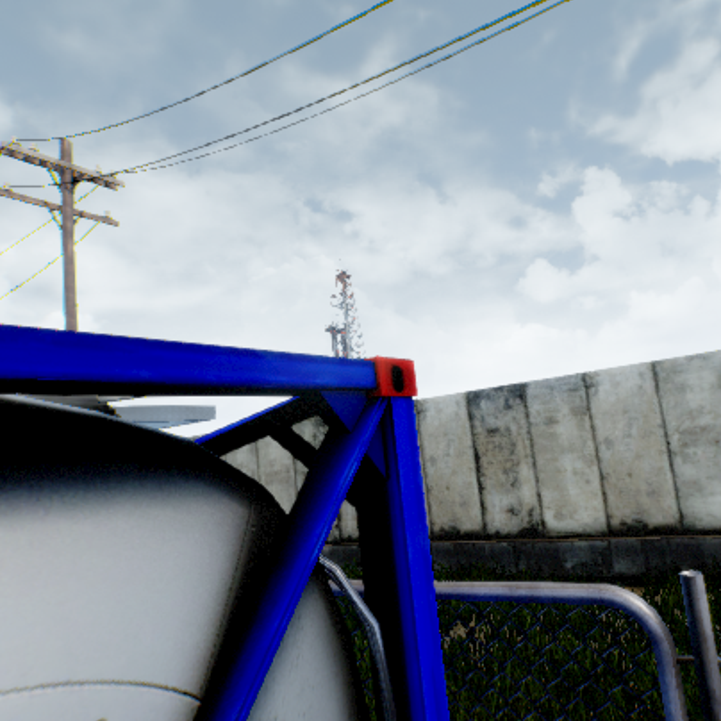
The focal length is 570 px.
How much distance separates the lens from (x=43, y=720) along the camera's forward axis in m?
1.07

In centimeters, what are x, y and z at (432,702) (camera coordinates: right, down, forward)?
(24, 109, 181)

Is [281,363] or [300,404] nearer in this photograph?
[281,363]

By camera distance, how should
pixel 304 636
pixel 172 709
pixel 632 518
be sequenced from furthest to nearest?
pixel 632 518 → pixel 304 636 → pixel 172 709

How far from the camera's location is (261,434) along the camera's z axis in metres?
2.22

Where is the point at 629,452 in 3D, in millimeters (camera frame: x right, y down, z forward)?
(4756, 1645, 9514)

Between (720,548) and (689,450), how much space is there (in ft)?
5.27

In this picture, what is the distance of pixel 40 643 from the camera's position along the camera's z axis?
112cm

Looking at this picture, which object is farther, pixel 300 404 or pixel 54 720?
pixel 300 404

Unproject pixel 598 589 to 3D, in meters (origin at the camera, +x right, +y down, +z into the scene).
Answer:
(0.80, 0.77, 1.82)

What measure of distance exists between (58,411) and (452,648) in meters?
7.30

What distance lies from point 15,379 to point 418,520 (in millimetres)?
1267

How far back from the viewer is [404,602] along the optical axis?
1.84 meters

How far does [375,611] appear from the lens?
74.9 inches

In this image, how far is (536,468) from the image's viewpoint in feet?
34.6

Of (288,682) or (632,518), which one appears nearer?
(288,682)

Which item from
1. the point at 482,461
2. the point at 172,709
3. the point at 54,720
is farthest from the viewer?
the point at 482,461

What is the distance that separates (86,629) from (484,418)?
10.5 m

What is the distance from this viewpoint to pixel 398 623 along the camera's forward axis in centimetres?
185

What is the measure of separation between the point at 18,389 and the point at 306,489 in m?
0.75

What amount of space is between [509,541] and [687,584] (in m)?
9.70

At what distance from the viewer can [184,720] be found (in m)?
1.27

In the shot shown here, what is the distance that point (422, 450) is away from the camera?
12.1m
